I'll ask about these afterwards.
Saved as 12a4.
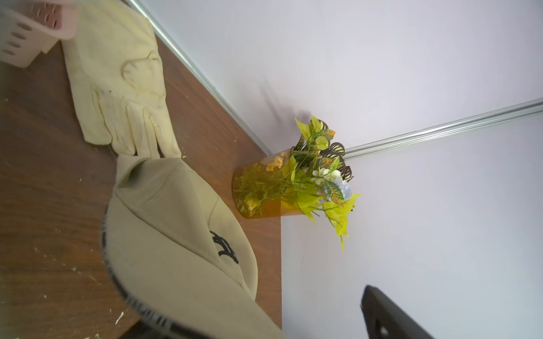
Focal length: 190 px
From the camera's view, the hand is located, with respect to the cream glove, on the right.
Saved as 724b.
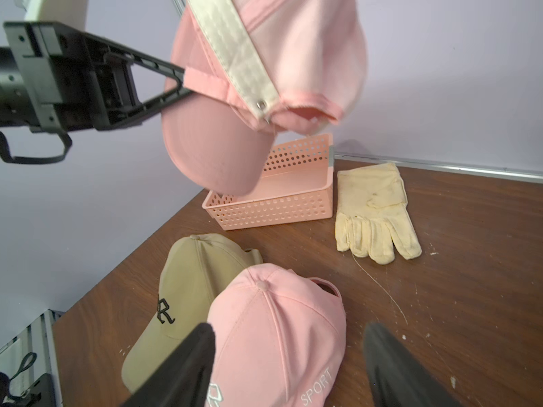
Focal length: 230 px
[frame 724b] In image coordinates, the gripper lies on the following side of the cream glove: left.
